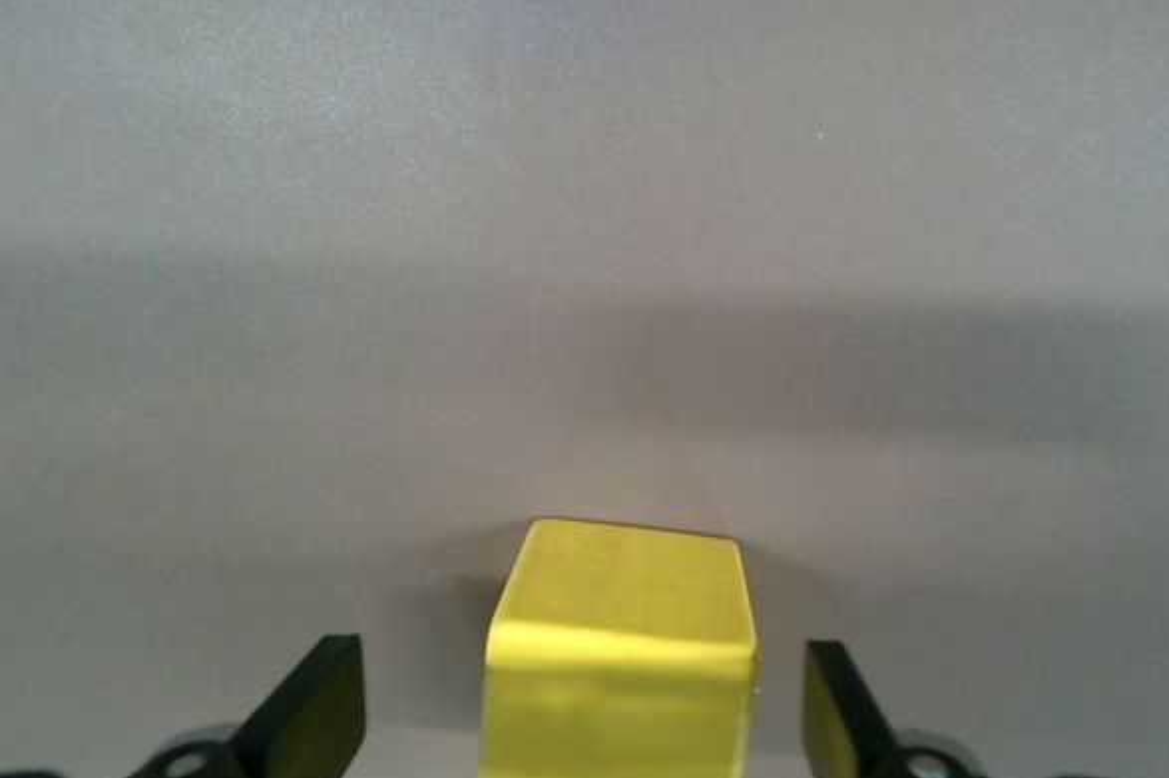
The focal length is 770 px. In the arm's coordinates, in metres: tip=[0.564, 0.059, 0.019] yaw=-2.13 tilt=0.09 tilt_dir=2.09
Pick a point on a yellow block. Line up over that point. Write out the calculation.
Yellow block: at (622, 641)
Spot straight below the gripper: (591, 661)
Gap right in the image ≈ 0.008 m
Gap up in the image ≈ 0.016 m
Image right, in the arm's axes = (cos(yaw), sin(yaw)) = (cos(-2.13), sin(-2.13)) = (-0.531, -0.848)
Image up, in the arm's axes = (-sin(yaw), cos(yaw)) = (0.848, -0.531)
Move = gap right · image right + gap up · image up = 0.008 · (-0.531, -0.848) + 0.016 · (0.848, -0.531) = (0.009, -0.015) m
Goal = tip + move = (0.564, 0.059) + (0.009, -0.015) = (0.573, 0.044) m
Distance to move = √(0.009² + (-0.015)²) = 0.017 m
Lined up before the move (within 0.02 m)? 0.017 < 0.02, so yes
